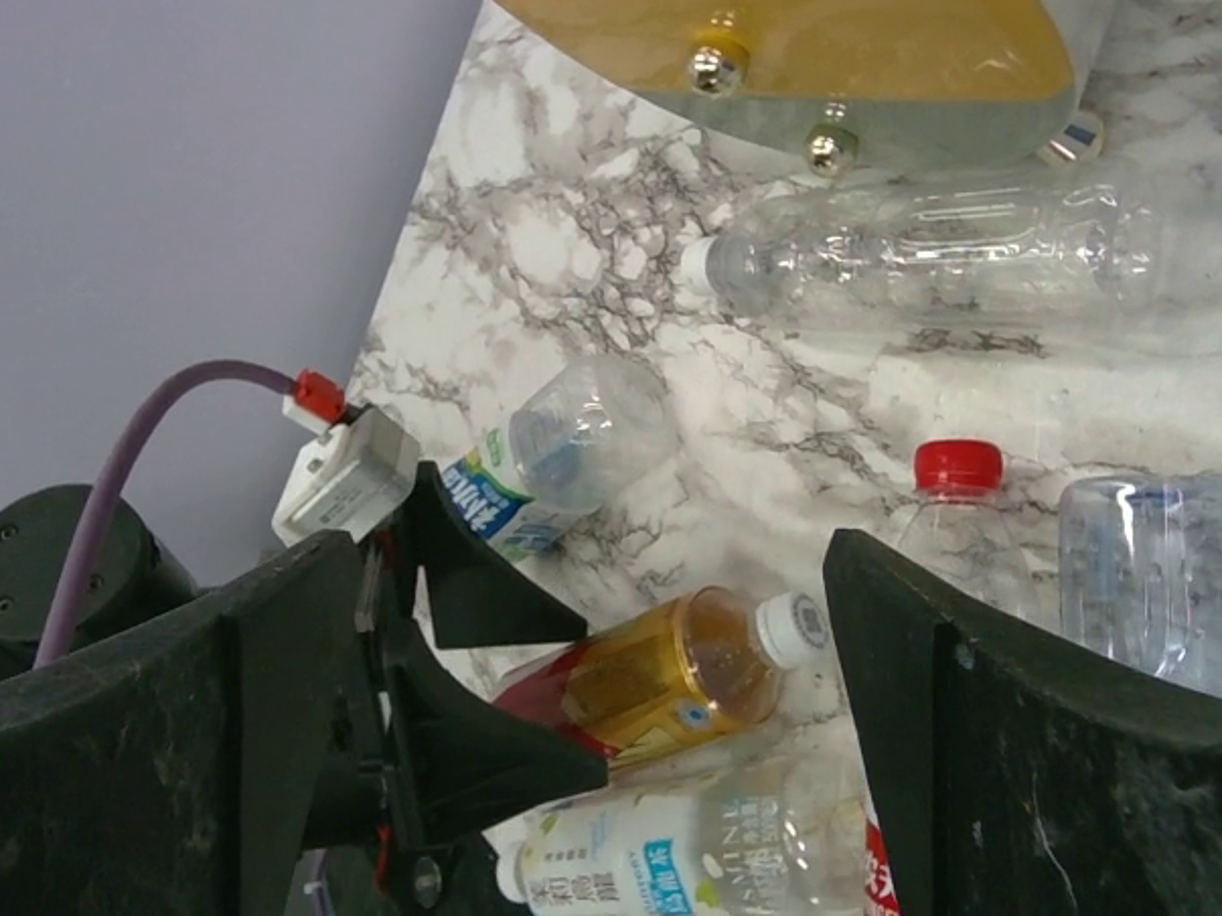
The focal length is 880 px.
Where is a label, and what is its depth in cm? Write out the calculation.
Pixel: (515, 521)
Opposite edges: (466, 457), (549, 545)
Span in the image = sqrt((549 - 466)^2 + (545 - 457)^2) = 121 px
True span ≈ 7.1 cm
Depth = focal length * true span / span in the image = 880 * 7.1 / 121 = 51.6 cm
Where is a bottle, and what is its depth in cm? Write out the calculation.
Pixel: (586, 438)
Opposite edges: (527, 403), (602, 504)
Span in the image = sqrt((602 - 527)^2 + (504 - 403)^2) = 126 px
True span ≈ 7.0 cm
Depth = focal length * true span / span in the image = 880 * 7.0 / 126 = 48.9 cm
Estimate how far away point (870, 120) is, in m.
0.348
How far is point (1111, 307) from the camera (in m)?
0.335
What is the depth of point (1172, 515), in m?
0.281
